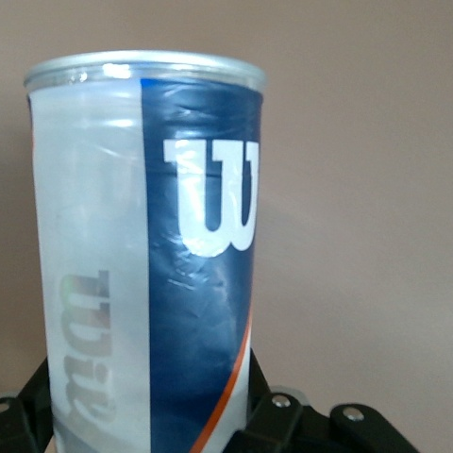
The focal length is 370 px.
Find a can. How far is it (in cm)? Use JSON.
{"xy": [147, 134], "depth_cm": 8.6}
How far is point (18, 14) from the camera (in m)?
0.247
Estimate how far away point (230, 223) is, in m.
0.096
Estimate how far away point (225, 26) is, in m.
0.273
